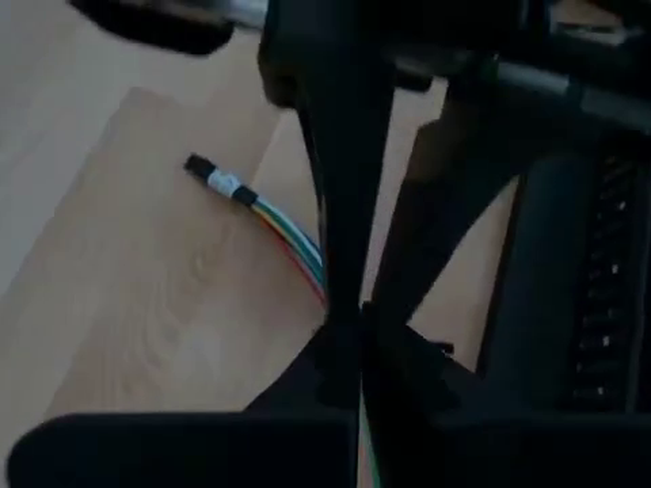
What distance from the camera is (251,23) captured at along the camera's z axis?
10.2cm

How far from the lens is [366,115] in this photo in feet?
0.333

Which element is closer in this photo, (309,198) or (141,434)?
(141,434)

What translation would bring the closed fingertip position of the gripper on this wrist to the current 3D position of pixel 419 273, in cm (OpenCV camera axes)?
(1.7, -1.1, 1.2)

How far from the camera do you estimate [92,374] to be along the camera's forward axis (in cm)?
20.7

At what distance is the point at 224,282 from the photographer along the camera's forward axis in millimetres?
232

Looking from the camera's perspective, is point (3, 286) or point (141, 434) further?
point (3, 286)

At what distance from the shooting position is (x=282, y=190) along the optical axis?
0.833 ft

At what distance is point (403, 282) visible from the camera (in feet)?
0.402

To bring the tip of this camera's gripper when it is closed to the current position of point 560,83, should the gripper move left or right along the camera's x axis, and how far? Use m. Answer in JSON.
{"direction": "right", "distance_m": 0.045}

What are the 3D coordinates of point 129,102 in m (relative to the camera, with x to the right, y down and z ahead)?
(-0.113, -0.081, 0.251)

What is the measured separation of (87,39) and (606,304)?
33.7 cm

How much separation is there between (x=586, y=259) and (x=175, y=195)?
249 mm

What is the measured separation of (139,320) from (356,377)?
179 millimetres

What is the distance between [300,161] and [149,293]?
0.112 m

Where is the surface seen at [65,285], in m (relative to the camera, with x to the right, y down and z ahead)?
(-0.129, 0.021, 0.216)

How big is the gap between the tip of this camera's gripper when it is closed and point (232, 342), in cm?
13.2

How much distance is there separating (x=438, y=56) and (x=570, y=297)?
219mm

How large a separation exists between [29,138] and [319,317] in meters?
0.183

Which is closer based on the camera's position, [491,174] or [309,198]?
[491,174]

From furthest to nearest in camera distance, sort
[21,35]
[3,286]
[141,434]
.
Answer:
[21,35], [3,286], [141,434]

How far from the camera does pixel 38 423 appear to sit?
0.198m

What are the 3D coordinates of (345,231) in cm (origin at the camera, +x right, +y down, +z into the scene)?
(0.5, -0.3, 11.3)

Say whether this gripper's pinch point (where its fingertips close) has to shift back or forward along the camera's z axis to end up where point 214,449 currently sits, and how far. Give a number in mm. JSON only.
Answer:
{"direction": "back", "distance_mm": 74}

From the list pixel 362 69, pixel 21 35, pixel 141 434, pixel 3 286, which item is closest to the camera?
pixel 141 434

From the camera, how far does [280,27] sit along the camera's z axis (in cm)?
9.5

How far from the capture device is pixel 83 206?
229 mm
